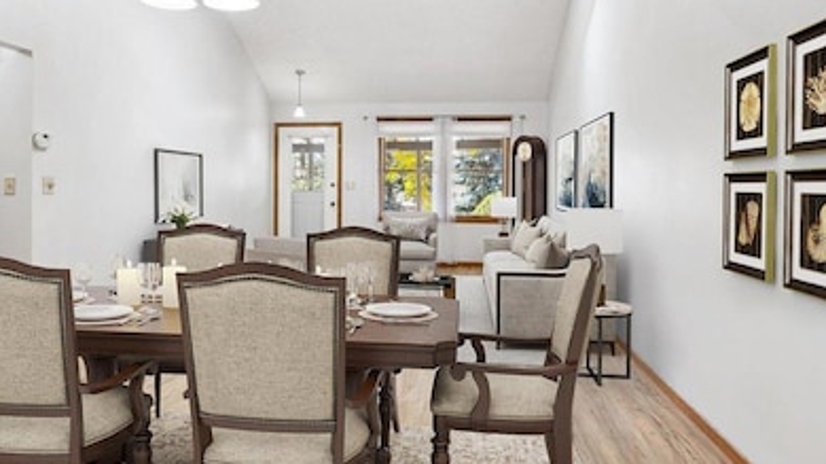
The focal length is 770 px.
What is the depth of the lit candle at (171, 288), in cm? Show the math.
Endpoints: (174, 261), (172, 309)
Actual size ≈ 17.4 cm
Size in pixels = √((174 − 172)² + (309 − 261)²) = 48 px
Depth = focal length × actual size / size in pixels = 770 × 17.4 / 48 = 279.1 cm
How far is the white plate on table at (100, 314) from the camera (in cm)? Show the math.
Endpoints: (74, 313), (134, 313)
Actual size ≈ 20.4 cm
Size in pixels = 134 − 74 = 60 px
Depth = focal length × actual size / size in pixels = 770 × 20.4 / 60 = 261.8 cm
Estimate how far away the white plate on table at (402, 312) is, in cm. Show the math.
Endpoints: (360, 312), (434, 312)
Actual size ≈ 25.6 cm
Size in pixels = 434 − 360 = 74 px
Depth = focal length × actual size / size in pixels = 770 × 25.6 / 74 = 266.4 cm
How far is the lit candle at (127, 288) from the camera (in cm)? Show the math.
Endpoints: (128, 263), (128, 306)
Actual size ≈ 16.0 cm
Size in pixels = 306 − 263 = 43 px
Depth = focal length × actual size / size in pixels = 770 × 16.0 / 43 = 286.5 cm
